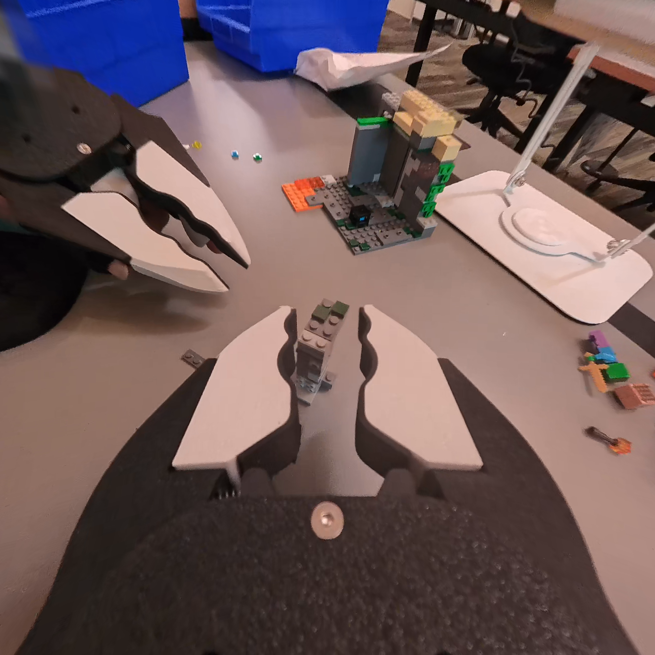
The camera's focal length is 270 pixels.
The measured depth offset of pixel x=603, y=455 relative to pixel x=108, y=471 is 134 mm.
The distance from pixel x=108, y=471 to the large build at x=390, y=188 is 344 mm.
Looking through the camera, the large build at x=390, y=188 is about 319 mm away.
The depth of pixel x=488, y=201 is 347 mm.
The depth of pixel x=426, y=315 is 246 mm.
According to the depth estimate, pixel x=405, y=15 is 3926 mm from the camera.
